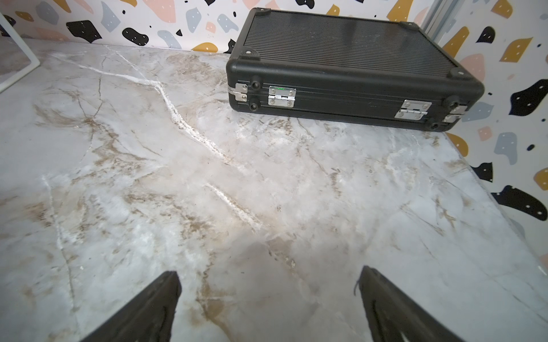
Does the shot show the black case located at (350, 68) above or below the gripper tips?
above
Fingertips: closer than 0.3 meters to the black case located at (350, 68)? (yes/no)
yes
